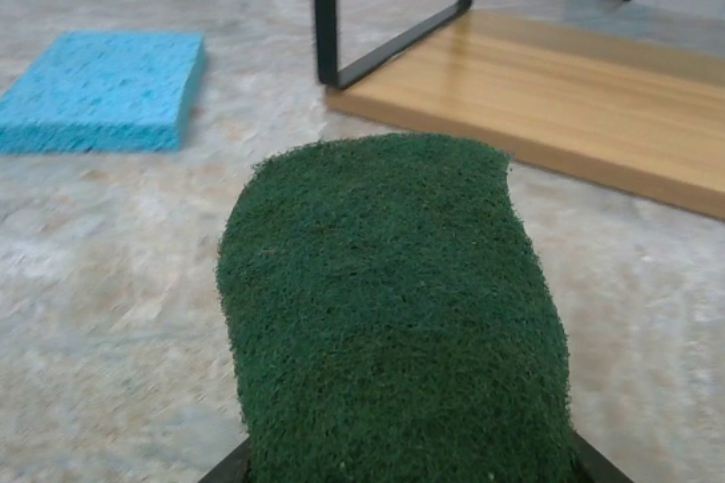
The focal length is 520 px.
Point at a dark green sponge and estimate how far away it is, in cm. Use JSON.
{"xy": [399, 339], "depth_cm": 8.6}
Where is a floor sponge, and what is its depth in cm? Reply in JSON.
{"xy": [103, 89], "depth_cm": 23.3}
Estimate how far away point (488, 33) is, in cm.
34.5
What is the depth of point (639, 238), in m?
0.20
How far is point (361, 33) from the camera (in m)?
0.36
